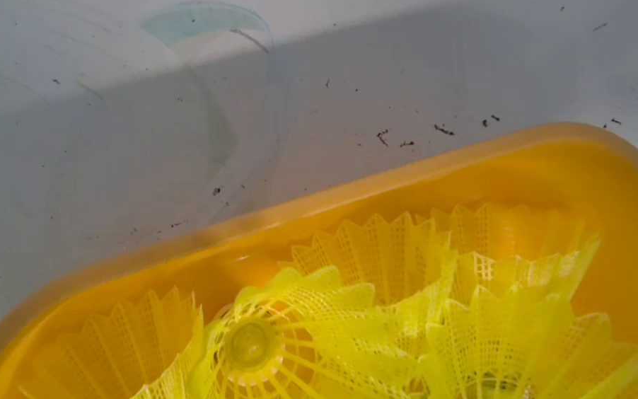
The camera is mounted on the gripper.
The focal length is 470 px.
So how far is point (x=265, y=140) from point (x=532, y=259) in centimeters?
10.6 centimeters.

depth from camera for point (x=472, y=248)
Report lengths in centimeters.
17.4 centimeters.

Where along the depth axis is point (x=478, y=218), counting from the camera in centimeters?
17.4 centimeters.

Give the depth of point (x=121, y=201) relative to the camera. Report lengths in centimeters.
18.2 centimeters.

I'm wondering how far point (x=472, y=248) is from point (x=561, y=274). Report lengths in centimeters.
3.2 centimeters.

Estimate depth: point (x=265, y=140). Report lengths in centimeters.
20.4 centimeters.

